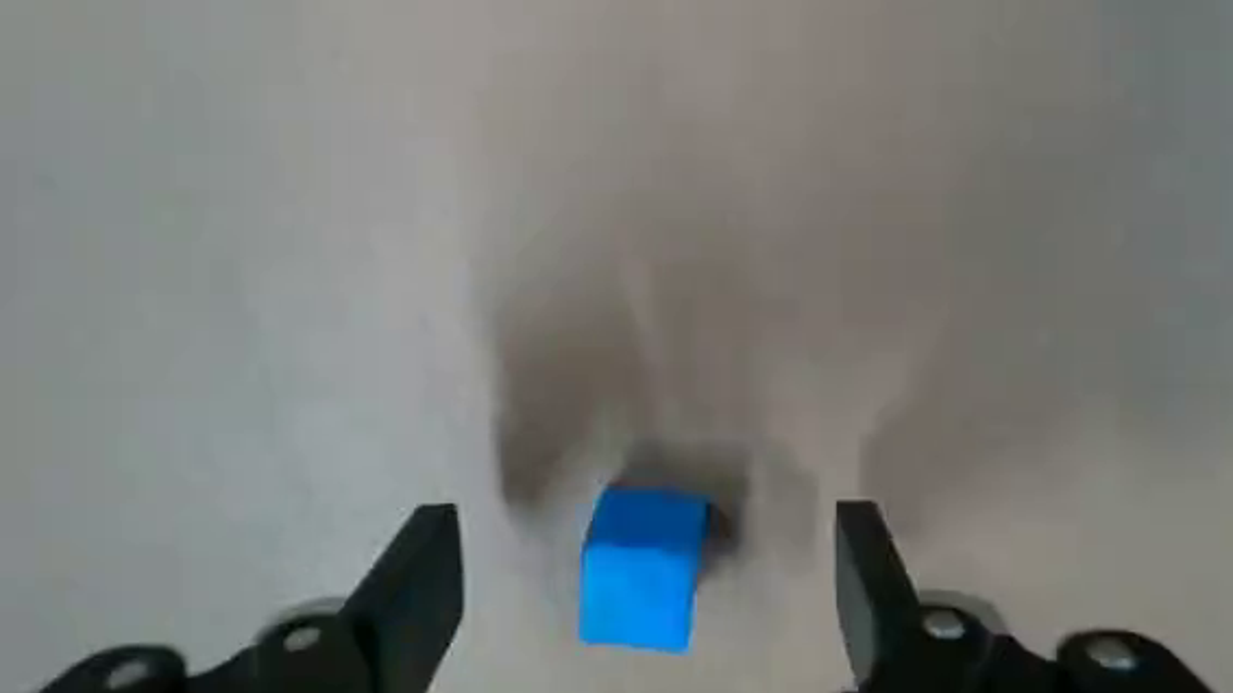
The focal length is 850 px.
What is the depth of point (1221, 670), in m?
0.15
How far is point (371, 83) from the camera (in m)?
0.15
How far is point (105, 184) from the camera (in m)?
0.16
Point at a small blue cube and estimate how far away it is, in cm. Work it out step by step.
Position in the image: (643, 569)
Opposite edges: (635, 649), (652, 486)
Size in pixels = sqrt((652 - 635)**2 + (649 - 486)**2) = 164 px
Actual size ~ 2.7 cm
Distance from the camera = focal length * actual size / size in pixels = 850 * 2.7 / 164 = 14.0 cm
